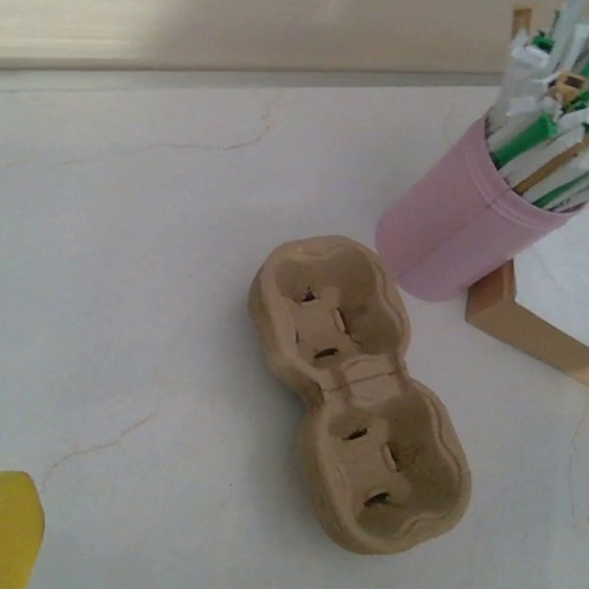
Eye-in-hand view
Were the photo reflected across its vertical midline, where would the pink cup end up, left or right?
1: right
2: left
2
Placing a thin print of this photo face up on a lightbox and looking down, which side would the pink cup appear on: right or left?
1: left
2: right
2
